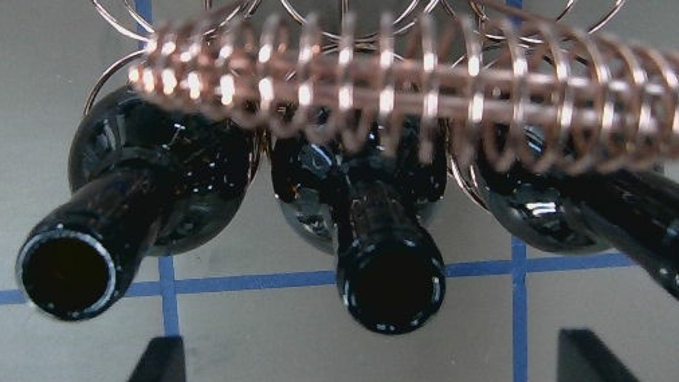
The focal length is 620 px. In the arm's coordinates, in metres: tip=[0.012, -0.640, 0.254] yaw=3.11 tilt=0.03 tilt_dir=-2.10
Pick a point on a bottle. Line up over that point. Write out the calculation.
Bottle: pixel (105, 231)
Going straight down, the gripper lands at: (335, 180)
Offset right in the picture ≈ -0.064 m
Offset up in the picture ≈ 0.033 m (measured in the arm's xy plane; from this camera angle, the point appears below the landing spot)
Picture right, in the arm's axes = (cos(yaw), sin(yaw)) = (cos(3.11), sin(3.11)) = (-1.000, 0.032)
Picture up, in the arm's axes = (-sin(yaw), cos(yaw)) = (-0.032, -1.000)
Move = offset right · picture right + offset up · picture up = -0.064 · (-1.000, 0.032) + 0.033 · (-0.032, -1.000) = (0.063, -0.035) m
Target = tip + move = (0.012, -0.640) + (0.063, -0.035) = (0.075, -0.675) m
Distance to move = √(0.063² + (-0.035)²) = 0.072 m
Already lined up (within 0.02 m)? 0.072 ≥ 0.02, so no
